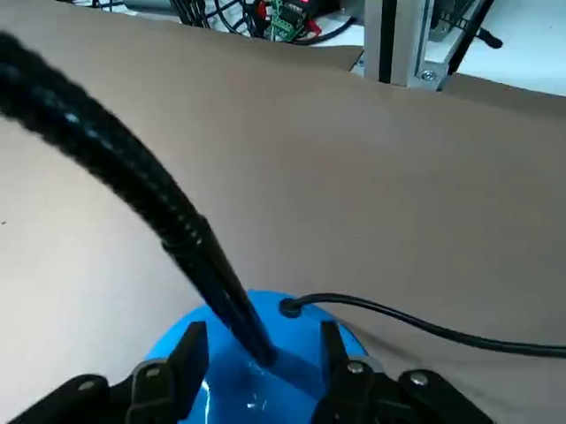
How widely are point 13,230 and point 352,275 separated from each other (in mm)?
278

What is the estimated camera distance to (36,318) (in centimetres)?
23.4

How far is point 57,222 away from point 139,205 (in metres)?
0.270

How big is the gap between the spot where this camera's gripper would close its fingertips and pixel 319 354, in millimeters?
33

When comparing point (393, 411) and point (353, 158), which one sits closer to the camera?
point (393, 411)

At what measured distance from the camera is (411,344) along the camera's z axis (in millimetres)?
184

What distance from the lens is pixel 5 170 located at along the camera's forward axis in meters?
0.330

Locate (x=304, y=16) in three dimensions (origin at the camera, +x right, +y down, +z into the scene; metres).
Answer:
(0.022, -0.214, 0.368)

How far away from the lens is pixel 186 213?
69 mm

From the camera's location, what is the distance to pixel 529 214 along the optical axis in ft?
0.690

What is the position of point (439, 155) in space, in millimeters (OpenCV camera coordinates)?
(112, -42, 246)

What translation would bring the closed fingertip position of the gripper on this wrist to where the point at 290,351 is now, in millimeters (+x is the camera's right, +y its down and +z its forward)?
(12, 14, 14)

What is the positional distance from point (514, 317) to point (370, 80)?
21.4 centimetres

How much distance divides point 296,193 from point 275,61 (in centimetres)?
16.6

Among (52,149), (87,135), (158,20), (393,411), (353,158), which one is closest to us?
(87,135)

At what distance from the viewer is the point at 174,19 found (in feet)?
1.477

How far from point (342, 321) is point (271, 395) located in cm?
5.9

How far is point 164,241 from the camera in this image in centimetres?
7.3

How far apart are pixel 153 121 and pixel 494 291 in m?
0.310

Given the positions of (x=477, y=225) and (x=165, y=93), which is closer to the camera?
(x=477, y=225)

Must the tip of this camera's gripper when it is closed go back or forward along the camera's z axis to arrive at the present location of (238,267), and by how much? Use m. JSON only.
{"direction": "forward", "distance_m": 0.073}

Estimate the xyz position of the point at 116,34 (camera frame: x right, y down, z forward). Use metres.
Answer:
(-0.219, -0.233, 0.443)

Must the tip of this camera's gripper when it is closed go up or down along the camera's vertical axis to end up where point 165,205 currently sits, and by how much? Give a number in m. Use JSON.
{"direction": "up", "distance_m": 0.056}

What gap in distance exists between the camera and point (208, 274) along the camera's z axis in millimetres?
85

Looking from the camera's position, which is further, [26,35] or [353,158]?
[26,35]

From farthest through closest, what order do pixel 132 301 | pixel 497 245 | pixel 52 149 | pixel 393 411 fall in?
pixel 52 149 → pixel 132 301 → pixel 497 245 → pixel 393 411

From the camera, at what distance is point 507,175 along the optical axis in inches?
8.95
